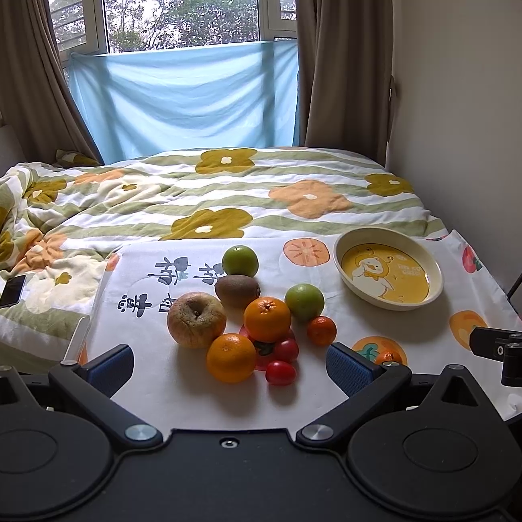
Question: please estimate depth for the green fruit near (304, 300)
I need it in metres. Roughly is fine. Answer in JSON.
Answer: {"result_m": 0.38}

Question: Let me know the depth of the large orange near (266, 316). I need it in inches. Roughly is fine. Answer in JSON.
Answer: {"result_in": 14}

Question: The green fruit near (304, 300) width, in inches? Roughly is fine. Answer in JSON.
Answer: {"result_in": 2}

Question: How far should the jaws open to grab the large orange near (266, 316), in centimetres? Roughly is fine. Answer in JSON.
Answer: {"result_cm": 6}

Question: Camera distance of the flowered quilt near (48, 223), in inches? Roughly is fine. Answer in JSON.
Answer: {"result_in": 40}

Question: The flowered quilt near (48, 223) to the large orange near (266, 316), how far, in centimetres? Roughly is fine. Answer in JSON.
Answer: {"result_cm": 103}

